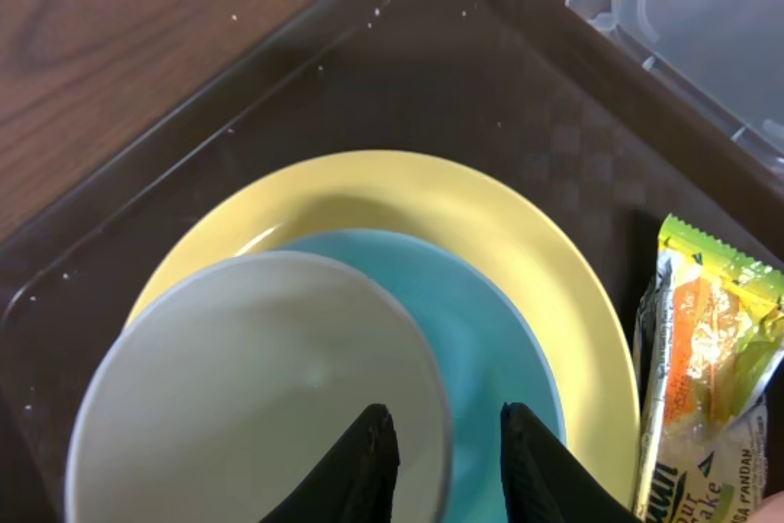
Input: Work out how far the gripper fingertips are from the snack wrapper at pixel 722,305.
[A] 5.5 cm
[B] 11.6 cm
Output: [B]
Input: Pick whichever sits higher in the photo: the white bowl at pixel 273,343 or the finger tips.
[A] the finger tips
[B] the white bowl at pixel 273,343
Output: [B]
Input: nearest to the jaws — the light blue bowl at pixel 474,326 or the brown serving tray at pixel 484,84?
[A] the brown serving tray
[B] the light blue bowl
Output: [B]
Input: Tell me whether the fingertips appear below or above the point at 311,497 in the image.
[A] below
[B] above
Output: [B]
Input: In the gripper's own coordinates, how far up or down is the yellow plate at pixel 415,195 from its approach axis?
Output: up by 1.5 cm
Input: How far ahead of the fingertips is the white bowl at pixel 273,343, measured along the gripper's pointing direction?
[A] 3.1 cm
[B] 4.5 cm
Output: [A]
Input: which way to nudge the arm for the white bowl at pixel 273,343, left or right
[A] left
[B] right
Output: [A]
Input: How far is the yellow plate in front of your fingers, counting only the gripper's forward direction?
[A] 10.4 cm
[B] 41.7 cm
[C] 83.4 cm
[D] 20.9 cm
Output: [A]
